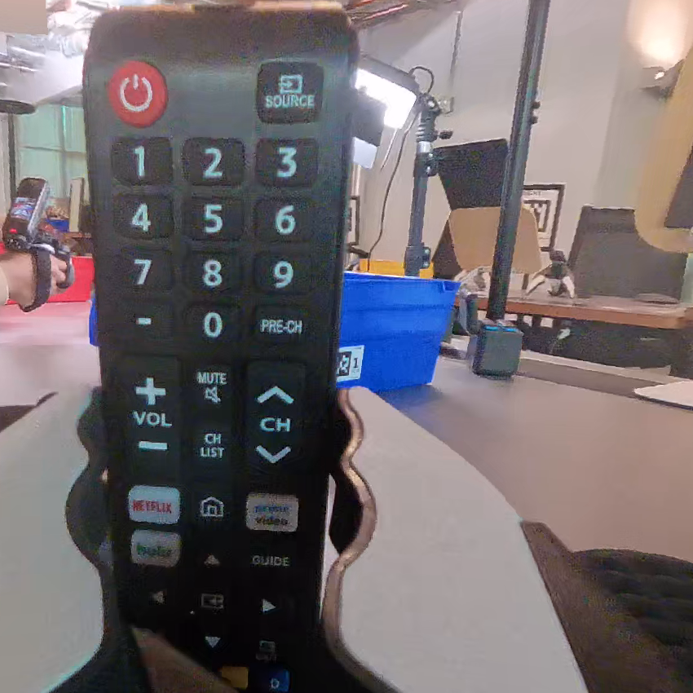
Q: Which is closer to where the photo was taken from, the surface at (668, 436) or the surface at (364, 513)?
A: the surface at (364, 513)
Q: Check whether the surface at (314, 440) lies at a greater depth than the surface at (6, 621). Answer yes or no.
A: yes
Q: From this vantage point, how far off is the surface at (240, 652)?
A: 12.8 centimeters
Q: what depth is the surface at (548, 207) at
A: 355.9 centimeters
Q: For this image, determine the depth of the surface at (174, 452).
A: 11.8 centimeters
